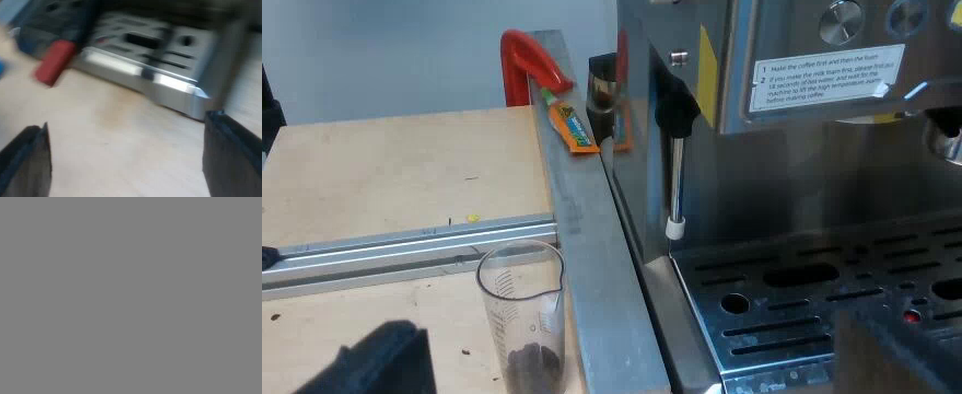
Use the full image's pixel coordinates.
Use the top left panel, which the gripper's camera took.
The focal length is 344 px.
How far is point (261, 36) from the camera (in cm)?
47.0
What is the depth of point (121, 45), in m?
0.446
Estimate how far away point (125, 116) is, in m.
0.445
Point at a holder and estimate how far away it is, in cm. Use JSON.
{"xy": [173, 52], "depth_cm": 41.7}
